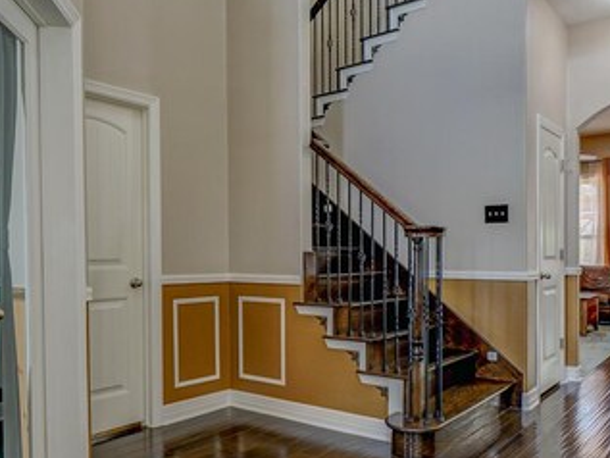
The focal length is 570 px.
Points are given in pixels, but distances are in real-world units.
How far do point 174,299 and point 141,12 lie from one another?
187 centimetres

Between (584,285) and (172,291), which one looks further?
(584,285)

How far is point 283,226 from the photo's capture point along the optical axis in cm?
390

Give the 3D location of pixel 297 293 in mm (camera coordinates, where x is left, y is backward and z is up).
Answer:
(46, -3784, -440)

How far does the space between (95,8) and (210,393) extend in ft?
8.57

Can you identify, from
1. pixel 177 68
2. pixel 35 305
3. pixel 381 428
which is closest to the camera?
pixel 35 305

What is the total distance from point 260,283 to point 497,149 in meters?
1.99

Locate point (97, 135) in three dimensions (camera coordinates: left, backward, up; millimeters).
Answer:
(1256, -3550, 555)

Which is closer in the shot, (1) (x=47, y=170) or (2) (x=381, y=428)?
(1) (x=47, y=170)

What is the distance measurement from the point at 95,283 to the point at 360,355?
1.68 m

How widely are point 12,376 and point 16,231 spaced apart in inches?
21.3

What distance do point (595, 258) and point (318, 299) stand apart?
7.54 m

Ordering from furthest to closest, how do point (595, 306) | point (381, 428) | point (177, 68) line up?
1. point (595, 306)
2. point (177, 68)
3. point (381, 428)

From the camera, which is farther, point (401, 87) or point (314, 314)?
point (401, 87)

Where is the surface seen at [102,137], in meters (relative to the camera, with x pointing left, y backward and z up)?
(1.23, -3.58, 0.55)

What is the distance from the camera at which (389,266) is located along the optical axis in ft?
15.2

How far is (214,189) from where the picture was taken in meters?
4.21

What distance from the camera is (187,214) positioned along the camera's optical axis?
4.02 metres

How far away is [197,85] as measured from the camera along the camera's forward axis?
4.13 metres

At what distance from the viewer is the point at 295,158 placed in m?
3.85

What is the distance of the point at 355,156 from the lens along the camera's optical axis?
494cm

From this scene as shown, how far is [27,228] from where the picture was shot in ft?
7.53

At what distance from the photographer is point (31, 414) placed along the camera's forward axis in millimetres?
2260
